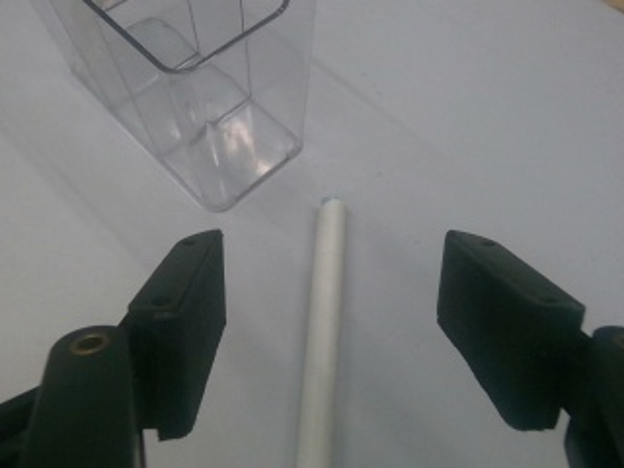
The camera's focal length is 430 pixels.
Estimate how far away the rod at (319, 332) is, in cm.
16.6
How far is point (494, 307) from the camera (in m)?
0.078
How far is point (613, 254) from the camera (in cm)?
19.6
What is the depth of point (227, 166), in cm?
17.3
